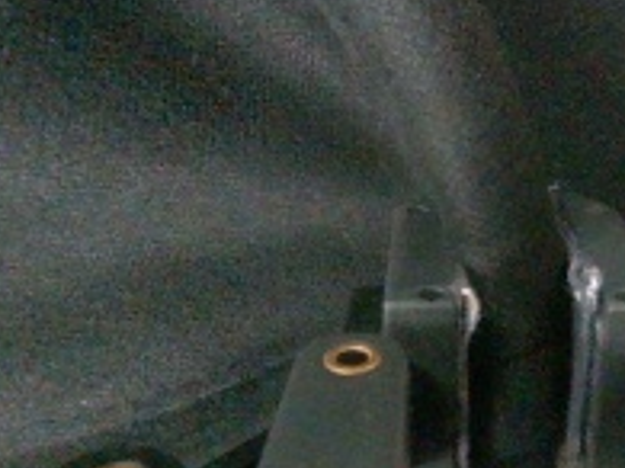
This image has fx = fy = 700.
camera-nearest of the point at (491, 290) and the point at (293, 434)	the point at (293, 434)
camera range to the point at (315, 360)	0.08 m
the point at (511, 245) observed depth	0.09 m
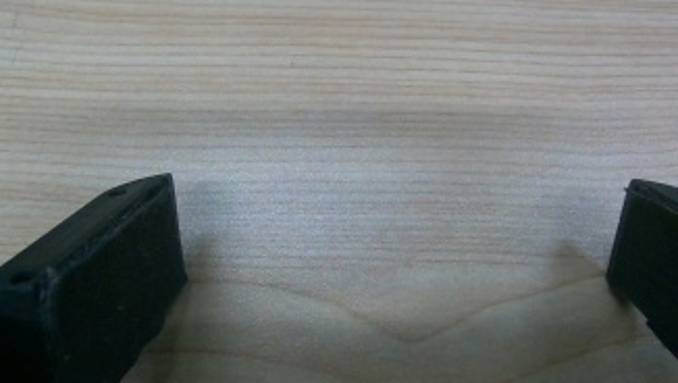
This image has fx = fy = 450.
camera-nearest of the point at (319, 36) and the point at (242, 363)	the point at (242, 363)
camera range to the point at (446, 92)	0.15 m
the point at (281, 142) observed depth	0.15 m
